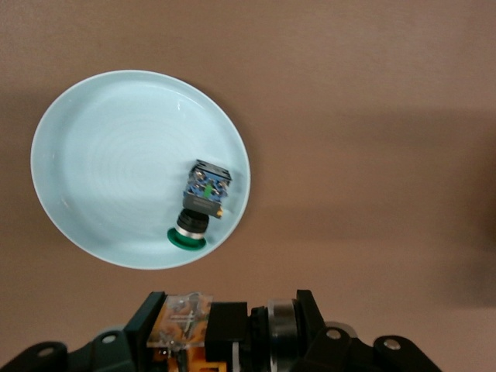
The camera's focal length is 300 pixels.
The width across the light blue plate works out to 19.0cm.
